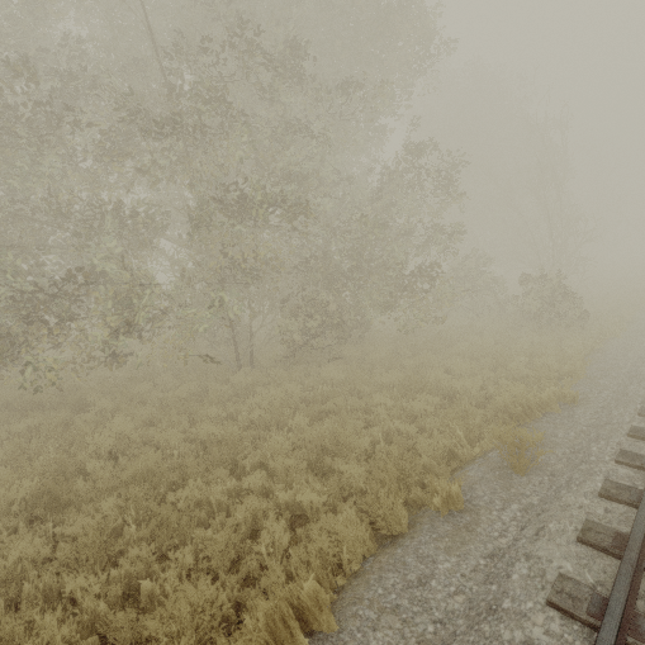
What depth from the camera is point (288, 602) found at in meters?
3.97

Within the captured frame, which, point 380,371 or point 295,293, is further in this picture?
point 295,293

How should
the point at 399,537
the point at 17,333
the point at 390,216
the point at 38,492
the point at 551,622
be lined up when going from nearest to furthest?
the point at 551,622 → the point at 399,537 → the point at 38,492 → the point at 17,333 → the point at 390,216

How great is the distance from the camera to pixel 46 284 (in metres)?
10.9

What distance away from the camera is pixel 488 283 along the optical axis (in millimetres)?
17690

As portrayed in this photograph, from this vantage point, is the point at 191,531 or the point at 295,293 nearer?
the point at 191,531

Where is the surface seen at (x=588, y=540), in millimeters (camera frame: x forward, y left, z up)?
(4303, -2723, -2207)

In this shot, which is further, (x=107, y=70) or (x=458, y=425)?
(x=107, y=70)

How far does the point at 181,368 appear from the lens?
1267cm

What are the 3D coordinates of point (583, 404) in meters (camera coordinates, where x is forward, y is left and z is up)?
(8.03, -5.12, -1.58)

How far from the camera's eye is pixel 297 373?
10858 mm

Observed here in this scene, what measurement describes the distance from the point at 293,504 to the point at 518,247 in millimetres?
32135

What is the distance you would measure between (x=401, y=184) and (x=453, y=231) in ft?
8.08

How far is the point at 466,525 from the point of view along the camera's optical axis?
4934 millimetres

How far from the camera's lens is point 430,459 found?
677cm

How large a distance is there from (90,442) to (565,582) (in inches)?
284

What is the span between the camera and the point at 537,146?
105ft

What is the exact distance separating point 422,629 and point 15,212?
12.8 m

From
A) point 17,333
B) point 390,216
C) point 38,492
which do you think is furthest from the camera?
point 390,216

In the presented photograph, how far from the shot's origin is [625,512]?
187 inches

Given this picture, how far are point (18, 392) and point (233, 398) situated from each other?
17.9 ft

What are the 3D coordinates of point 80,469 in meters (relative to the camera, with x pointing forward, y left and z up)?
(7.39, 4.24, -2.54)

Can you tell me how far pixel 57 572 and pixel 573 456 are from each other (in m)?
6.94
